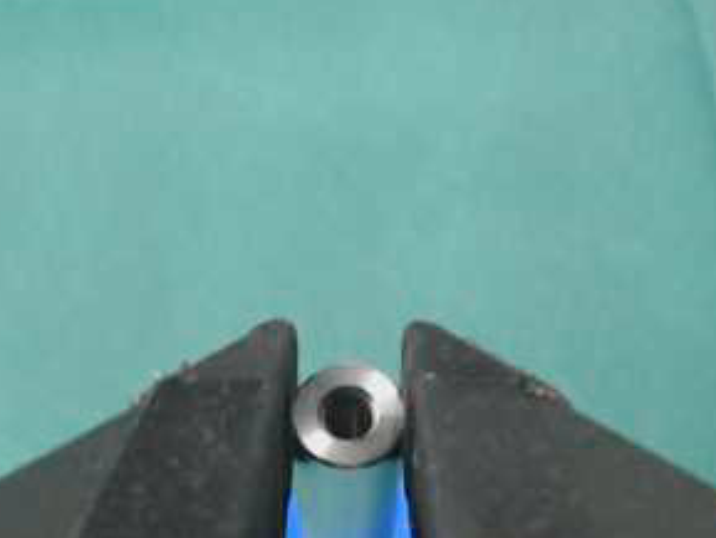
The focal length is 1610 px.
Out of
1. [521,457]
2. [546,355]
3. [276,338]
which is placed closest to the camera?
[521,457]

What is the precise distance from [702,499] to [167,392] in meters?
0.043

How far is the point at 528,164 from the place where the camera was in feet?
1.030

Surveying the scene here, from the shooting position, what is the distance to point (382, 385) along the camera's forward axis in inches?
5.61

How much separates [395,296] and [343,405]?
0.507 ft

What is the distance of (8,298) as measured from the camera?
297 millimetres

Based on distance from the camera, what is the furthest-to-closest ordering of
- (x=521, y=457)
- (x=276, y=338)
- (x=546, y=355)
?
(x=546, y=355) → (x=276, y=338) → (x=521, y=457)

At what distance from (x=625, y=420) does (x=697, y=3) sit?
9.9 cm

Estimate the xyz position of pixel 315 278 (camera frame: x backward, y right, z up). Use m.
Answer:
(-0.300, -0.008, -0.002)

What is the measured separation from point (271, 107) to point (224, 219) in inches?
1.09

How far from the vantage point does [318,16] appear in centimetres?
33.3

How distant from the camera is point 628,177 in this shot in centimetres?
31.3

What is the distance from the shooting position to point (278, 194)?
31.0 cm

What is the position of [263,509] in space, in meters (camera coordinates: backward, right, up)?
(-0.124, -0.007, -0.019)

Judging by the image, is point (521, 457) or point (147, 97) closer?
point (521, 457)

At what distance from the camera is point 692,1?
0.336m

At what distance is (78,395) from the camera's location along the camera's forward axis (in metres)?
0.287

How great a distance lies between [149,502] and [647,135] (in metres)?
0.228

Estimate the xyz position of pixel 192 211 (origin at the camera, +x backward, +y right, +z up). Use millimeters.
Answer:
(-308, -32, 11)

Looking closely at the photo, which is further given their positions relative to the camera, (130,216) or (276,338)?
(130,216)

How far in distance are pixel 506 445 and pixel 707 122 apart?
21.5cm

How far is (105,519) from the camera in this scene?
0.335 ft

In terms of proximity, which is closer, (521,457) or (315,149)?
(521,457)
